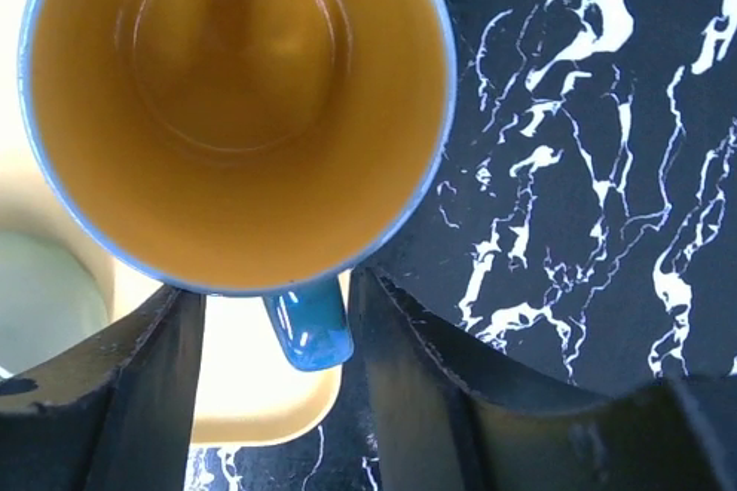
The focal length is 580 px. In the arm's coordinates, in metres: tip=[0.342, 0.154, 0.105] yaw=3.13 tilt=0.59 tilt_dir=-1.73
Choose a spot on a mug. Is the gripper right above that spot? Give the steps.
Mug: at (238, 61)
Where the gripper would land: (262, 185)
Offset right in the picture ≈ -0.009 m
Offset up in the picture ≈ 0.051 m
Picture right, in the arm's axes = (cos(yaw), sin(yaw)) = (cos(3.13), sin(3.13)) = (-1.000, 0.012)
Picture up, in the arm's axes = (-sin(yaw), cos(yaw)) = (-0.012, -1.000)
Move = offset right * picture right + offset up * picture up = -0.009 * (-1.000, 0.012) + 0.051 * (-0.012, -1.000) = (0.008, -0.051) m
New position = tip + move = (0.342, 0.154) + (0.008, -0.051) = (0.350, 0.103) m
Distance to move = sqrt(0.008^2 + (-0.051)^2) = 0.052 m
Lined up (within 0.02 m)? 0.052 >= 0.02, so no
